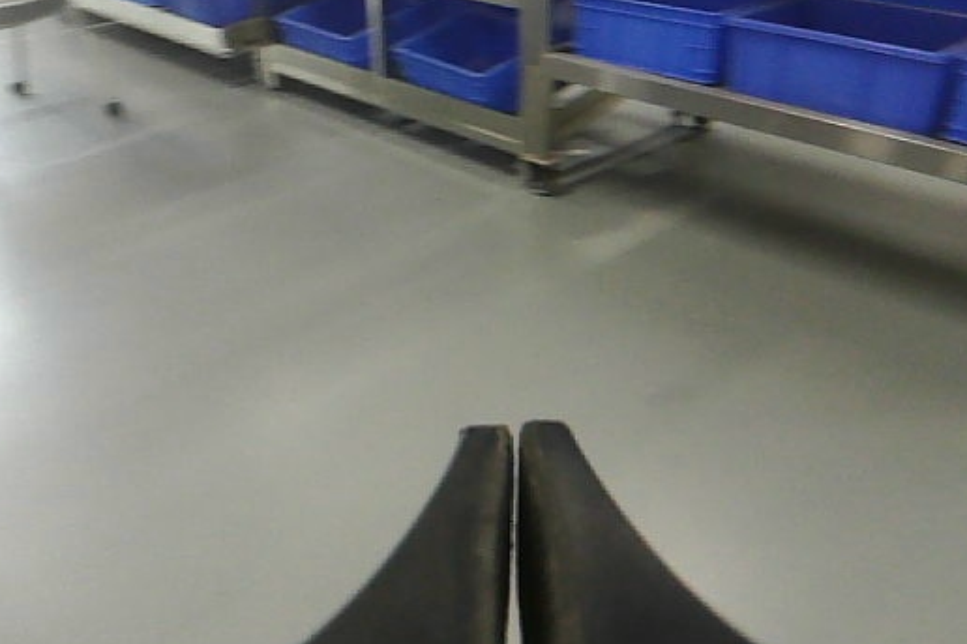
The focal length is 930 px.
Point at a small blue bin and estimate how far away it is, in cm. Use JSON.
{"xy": [861, 60], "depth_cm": 181.2}
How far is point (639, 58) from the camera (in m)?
2.215
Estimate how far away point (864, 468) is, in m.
1.505
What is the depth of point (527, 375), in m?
1.745
